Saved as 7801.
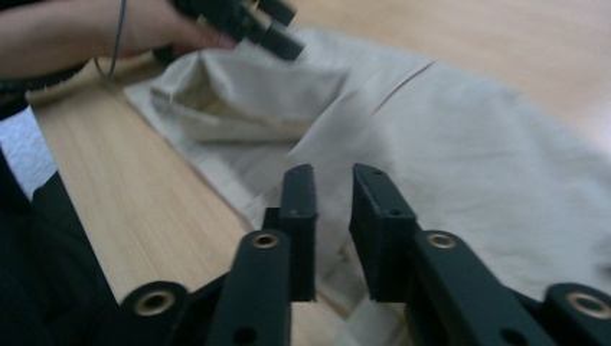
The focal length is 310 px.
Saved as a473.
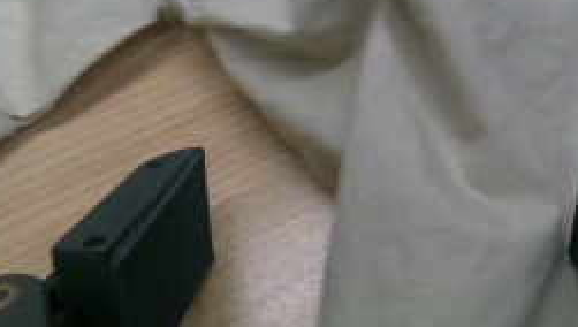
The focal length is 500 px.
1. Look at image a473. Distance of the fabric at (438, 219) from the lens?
The fabric at (438, 219) sits 8.1 cm from the camera.
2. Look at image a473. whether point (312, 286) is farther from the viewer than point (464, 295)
Yes
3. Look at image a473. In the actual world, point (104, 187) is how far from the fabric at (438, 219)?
Taking depth into account, point (104, 187) and the fabric at (438, 219) are 7.4 cm apart.
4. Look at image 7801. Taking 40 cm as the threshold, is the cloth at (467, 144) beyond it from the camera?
No
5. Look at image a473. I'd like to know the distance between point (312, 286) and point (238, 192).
The straight-line distance between point (312, 286) and point (238, 192) is 2.6 cm.
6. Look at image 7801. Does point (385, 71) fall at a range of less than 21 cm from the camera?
No
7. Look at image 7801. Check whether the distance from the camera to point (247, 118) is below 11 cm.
No
